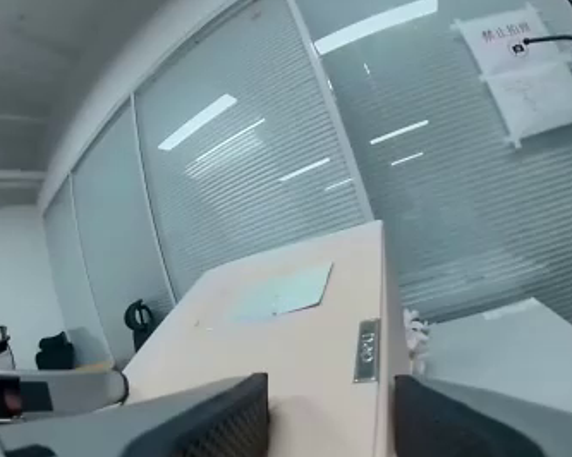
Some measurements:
distance from the paper notice at pixel x=529, y=76 to the small tag at pixel x=366, y=351 is roughly 101.1 cm
From the viewpoint, the paper notice at pixel x=529, y=76 is farther than the small tag at pixel x=366, y=351 by approximately 44.0 cm.
The point at x=150, y=318 lies at roughly 136.6 cm from the camera.
The point at x=179, y=284 lies at roughly 128.9 cm from the camera.
Of the two, the point at x=378, y=402 and the point at x=440, y=97, the one nearest the camera is the point at x=378, y=402.
The point at x=370, y=339 has a depth from the camera of 11.3 cm.
The point at x=138, y=322 appears at a camera distance of 127.9 cm.
The estimated depth of the point at x=447, y=313 from the camera is 71.6 cm.
